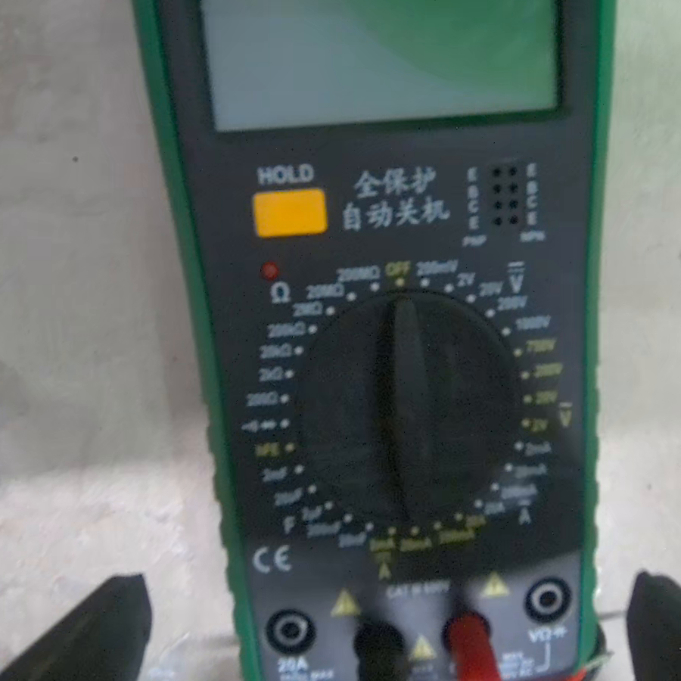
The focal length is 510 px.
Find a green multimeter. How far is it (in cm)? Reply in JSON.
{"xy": [377, 19], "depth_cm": 8.5}
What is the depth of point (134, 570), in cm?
12.5
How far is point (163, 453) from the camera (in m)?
0.12
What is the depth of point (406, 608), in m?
0.10
